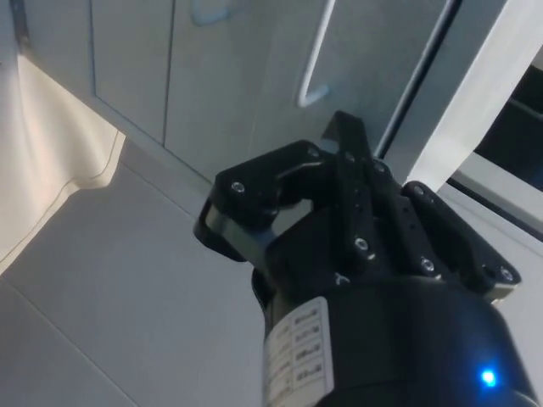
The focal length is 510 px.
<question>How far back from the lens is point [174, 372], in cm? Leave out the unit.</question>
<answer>118.0</answer>
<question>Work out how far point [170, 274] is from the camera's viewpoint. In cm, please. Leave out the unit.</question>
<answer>124.9</answer>
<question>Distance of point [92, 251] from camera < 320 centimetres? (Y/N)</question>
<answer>Y</answer>
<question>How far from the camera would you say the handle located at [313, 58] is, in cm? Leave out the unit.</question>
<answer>26.4</answer>
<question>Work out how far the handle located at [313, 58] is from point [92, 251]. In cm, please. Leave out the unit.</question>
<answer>114.9</answer>
